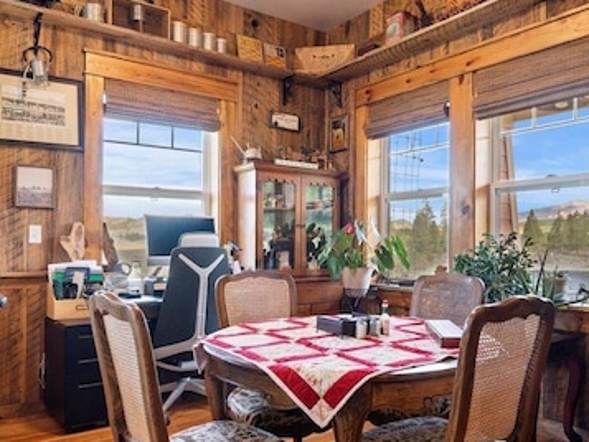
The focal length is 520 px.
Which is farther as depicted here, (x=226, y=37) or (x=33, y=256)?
(x=226, y=37)

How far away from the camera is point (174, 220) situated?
378 cm

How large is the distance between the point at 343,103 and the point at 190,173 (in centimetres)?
148

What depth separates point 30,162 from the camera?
351cm

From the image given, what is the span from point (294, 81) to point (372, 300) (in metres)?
2.03

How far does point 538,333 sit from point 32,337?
124 inches

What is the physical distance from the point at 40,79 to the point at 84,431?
2198mm

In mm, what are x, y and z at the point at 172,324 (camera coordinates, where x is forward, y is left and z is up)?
(3135, 721, -623)

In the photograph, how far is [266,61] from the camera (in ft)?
14.7

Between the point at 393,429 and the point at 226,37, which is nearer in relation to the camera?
the point at 393,429

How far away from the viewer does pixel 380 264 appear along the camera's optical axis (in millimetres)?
3811

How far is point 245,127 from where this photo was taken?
14.3 ft

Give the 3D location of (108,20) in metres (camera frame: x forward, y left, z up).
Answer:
(3.71, 1.26, 1.36)

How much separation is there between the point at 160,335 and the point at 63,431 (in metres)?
0.76

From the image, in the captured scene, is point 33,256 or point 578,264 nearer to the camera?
point 578,264

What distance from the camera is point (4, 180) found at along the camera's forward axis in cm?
342

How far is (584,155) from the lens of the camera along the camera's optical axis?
2902 mm

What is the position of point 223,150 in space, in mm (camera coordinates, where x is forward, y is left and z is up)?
(4261, 558, 559)

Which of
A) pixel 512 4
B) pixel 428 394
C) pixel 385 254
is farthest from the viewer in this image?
pixel 385 254

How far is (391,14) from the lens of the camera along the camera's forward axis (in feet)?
13.7

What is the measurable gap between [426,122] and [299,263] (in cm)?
147

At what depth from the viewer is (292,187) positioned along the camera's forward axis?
4232 mm

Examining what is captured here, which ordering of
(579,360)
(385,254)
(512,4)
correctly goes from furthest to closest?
(385,254), (512,4), (579,360)
